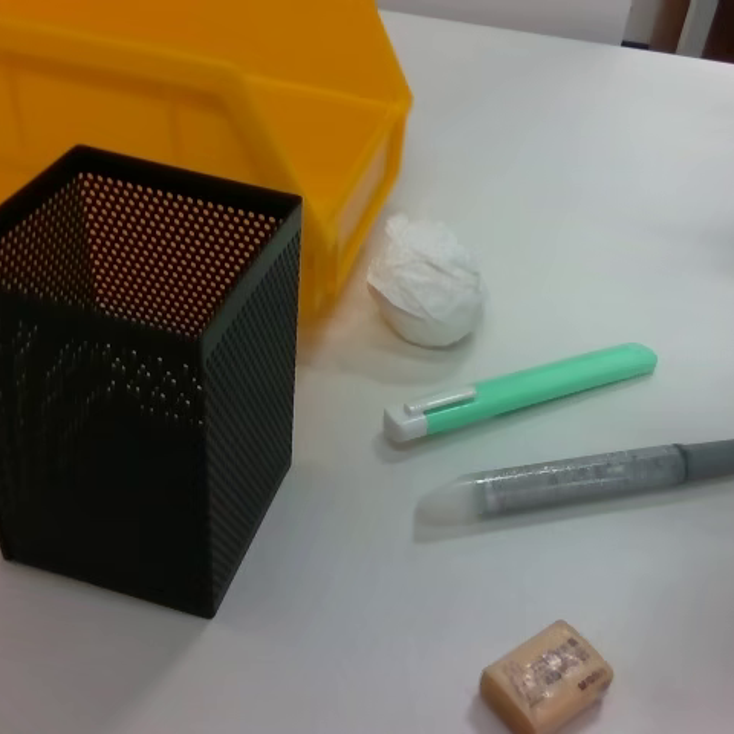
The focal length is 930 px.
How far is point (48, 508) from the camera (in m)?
0.271
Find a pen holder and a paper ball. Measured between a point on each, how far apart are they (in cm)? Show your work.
Pen holder: pixel (126, 383), depth ≈ 23.2 cm
Paper ball: pixel (425, 280), depth ≈ 37.1 cm
Difference across the image ≈ 9.1 cm
Depth difference = 37.1 - 23.2 = 13.9 cm
Distance = √(difference across the image² + depth difference²) = √(9.1² + 13.9²) = 16.6 cm
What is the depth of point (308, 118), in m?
0.448
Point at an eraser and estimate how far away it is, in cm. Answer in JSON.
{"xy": [548, 676], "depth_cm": 26.3}
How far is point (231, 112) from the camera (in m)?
0.318
